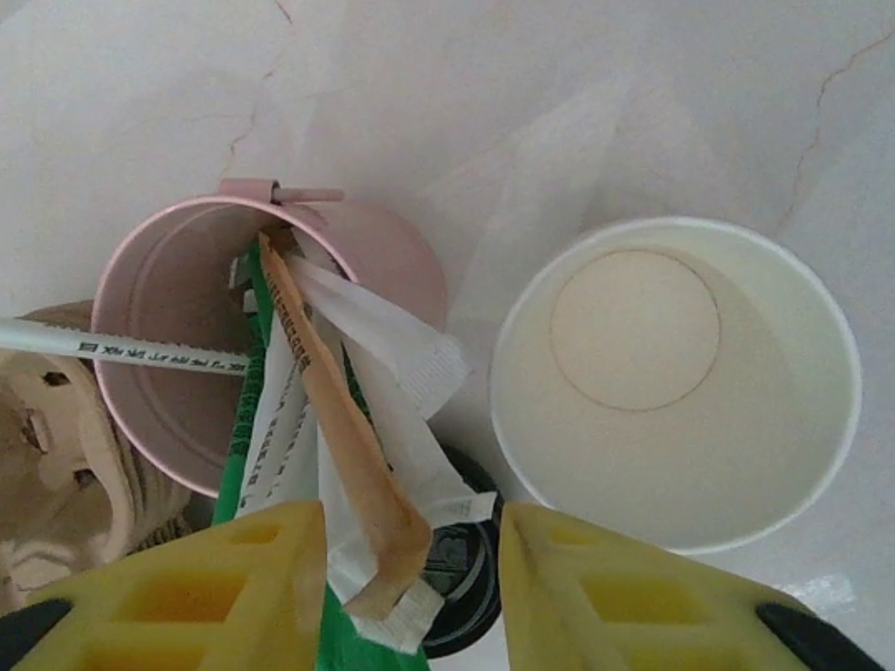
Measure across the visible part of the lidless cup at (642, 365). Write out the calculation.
Physical span: about 8.6 cm
Edges: (509, 314), (848, 444)
Span in the image = sqrt((848 - 509)^2 + (444 - 314)^2) = 363 px
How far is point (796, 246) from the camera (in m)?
0.26
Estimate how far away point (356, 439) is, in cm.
11.8
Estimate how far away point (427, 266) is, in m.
0.28
